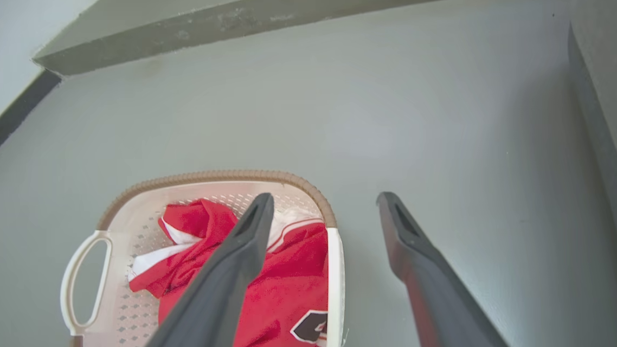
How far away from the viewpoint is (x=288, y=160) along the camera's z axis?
0.422 metres

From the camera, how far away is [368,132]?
398mm

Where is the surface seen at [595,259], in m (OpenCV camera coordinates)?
(0.309, 0.092, 0.263)

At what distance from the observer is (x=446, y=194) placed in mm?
335

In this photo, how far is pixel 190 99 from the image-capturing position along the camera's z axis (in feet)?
1.779

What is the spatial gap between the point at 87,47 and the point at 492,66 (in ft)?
2.759

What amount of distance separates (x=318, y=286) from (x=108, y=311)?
24.8cm

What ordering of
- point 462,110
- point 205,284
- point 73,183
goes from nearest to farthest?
point 205,284, point 462,110, point 73,183

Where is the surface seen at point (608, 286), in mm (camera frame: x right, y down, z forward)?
(313, 118, 250)

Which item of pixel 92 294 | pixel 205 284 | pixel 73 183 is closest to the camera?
pixel 205 284

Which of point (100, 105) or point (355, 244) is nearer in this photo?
point (355, 244)

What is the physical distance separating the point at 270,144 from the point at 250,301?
24.8 cm

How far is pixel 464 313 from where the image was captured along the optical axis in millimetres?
57

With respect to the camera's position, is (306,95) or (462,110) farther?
(306,95)

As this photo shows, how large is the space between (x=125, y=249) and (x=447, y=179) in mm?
413

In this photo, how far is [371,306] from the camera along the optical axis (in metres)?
0.315

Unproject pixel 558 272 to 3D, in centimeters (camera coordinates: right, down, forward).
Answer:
(27.2, 10.8, 27.1)

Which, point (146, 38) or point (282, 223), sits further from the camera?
point (146, 38)

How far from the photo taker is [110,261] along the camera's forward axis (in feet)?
1.014

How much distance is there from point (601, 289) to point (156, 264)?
1.608 feet

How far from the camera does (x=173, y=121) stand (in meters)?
0.535

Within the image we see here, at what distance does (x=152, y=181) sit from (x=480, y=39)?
0.499 metres

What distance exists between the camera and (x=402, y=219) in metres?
0.090
